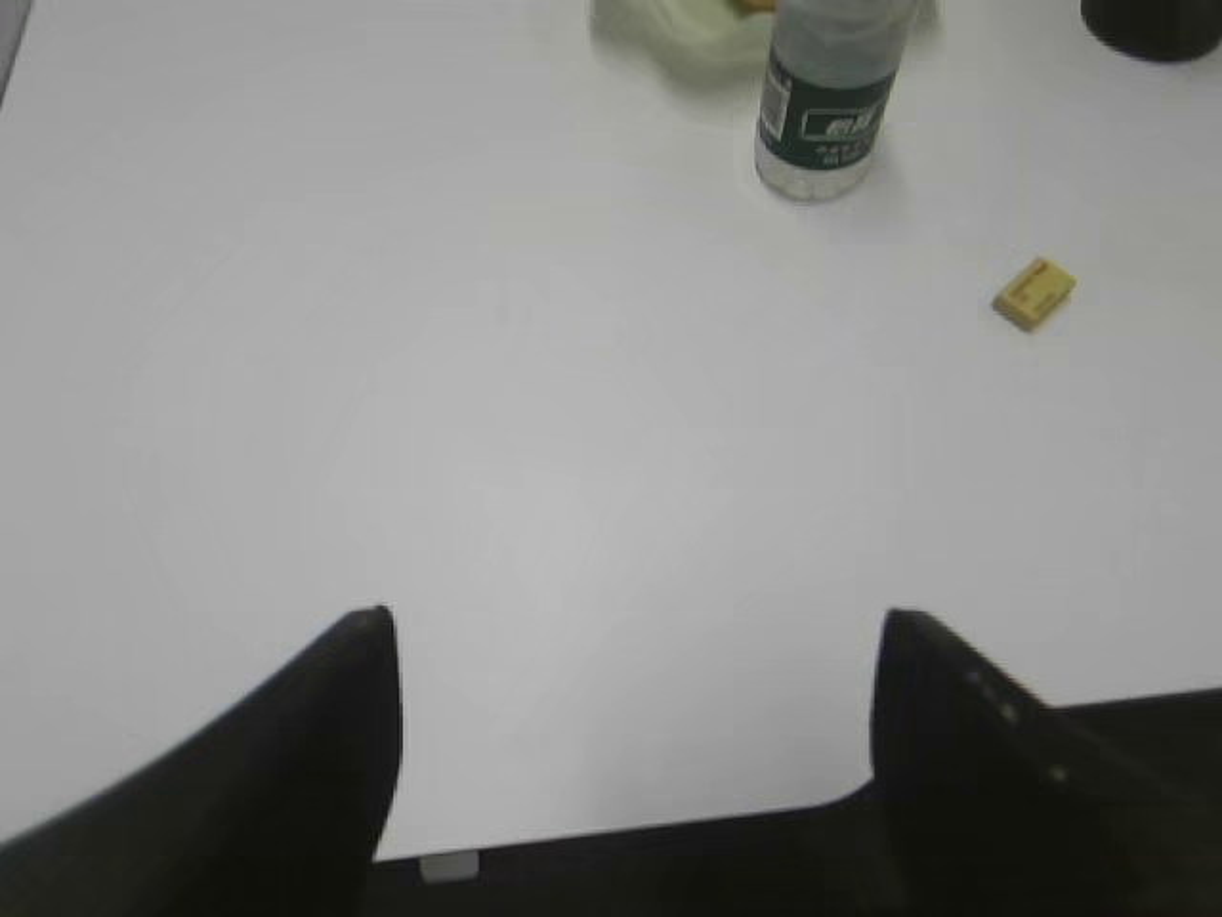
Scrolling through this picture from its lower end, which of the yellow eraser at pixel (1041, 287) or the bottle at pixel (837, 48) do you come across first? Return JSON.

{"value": "the yellow eraser"}

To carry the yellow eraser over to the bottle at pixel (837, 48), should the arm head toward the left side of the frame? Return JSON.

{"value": "yes"}

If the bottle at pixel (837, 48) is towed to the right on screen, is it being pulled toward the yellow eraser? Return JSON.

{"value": "yes"}

